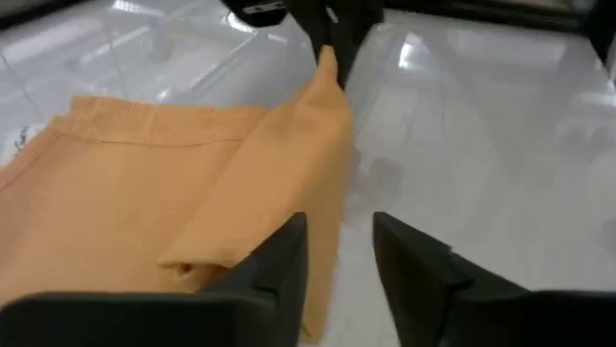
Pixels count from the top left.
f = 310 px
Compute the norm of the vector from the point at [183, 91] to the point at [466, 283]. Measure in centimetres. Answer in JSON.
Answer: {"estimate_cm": 33.1}
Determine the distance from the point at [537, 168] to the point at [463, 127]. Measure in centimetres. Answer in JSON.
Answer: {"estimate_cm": 7.2}
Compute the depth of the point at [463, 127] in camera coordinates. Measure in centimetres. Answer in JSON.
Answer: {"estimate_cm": 30.4}
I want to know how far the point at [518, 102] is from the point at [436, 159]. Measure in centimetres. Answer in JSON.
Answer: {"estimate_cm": 16.0}
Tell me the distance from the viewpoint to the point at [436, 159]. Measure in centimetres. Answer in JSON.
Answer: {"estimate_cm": 26.8}
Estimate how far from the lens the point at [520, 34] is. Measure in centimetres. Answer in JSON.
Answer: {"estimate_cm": 49.1}
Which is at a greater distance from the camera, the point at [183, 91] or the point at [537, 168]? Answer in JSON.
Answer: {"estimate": "point at [183, 91]"}
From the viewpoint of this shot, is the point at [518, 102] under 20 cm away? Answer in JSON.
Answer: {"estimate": false}
